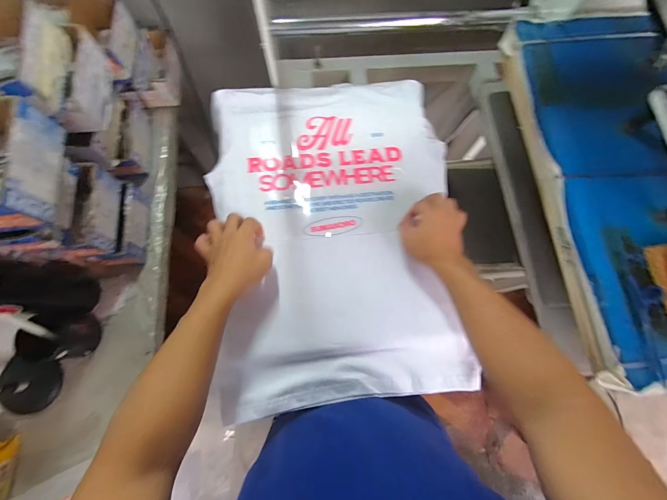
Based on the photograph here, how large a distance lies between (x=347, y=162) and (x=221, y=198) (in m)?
0.244

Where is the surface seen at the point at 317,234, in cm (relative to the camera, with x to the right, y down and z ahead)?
(-2.9, -2.8, 54.1)

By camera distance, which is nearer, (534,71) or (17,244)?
(17,244)

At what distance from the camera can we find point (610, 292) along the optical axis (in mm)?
406

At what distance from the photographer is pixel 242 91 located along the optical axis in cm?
61.6

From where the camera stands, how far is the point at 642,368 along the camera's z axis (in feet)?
1.261

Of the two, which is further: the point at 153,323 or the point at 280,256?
the point at 153,323

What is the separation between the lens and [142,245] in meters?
0.651

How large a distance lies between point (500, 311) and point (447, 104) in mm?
1141

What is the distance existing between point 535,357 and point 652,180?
324mm

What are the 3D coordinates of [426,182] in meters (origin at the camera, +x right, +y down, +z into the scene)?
(0.176, -0.128, 0.573)

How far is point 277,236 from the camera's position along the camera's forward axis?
0.537m

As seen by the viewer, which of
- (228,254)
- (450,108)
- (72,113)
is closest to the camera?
(228,254)

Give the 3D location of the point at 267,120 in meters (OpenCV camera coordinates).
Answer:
(-0.130, -0.254, 0.595)

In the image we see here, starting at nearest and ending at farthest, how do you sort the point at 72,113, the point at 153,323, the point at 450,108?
the point at 72,113
the point at 153,323
the point at 450,108

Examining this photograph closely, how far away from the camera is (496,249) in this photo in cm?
70.6

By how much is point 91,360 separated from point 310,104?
0.676 m

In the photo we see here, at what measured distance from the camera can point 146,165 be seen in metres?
0.716

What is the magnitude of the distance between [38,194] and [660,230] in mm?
845

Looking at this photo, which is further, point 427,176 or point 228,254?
point 427,176

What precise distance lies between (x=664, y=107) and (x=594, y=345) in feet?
1.110

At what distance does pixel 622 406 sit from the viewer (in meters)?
0.872

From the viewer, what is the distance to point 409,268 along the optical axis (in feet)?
1.699
